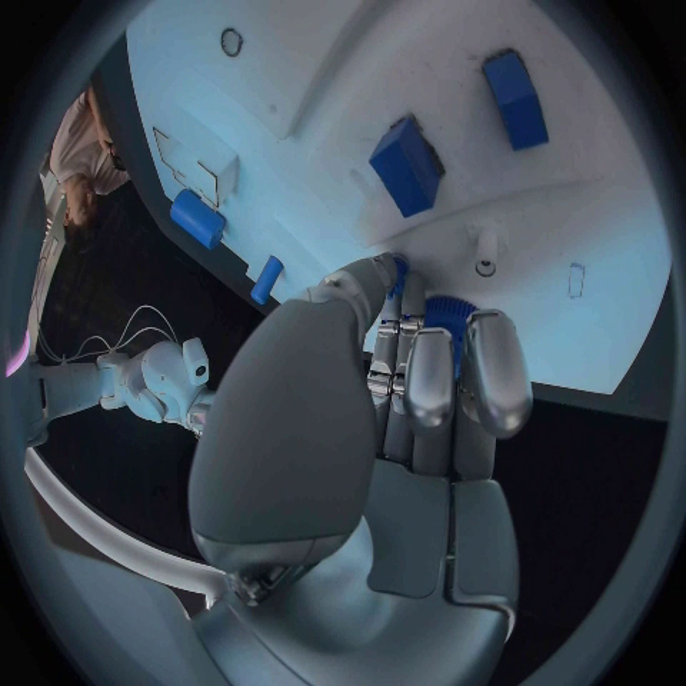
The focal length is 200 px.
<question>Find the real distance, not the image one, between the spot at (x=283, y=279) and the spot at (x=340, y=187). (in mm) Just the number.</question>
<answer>140</answer>
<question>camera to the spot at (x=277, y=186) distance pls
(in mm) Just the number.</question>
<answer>106</answer>
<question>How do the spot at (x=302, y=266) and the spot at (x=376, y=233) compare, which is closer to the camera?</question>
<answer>spot at (x=376, y=233)</answer>
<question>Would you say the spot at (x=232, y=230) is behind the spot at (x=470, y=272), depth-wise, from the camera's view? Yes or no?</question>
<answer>yes</answer>
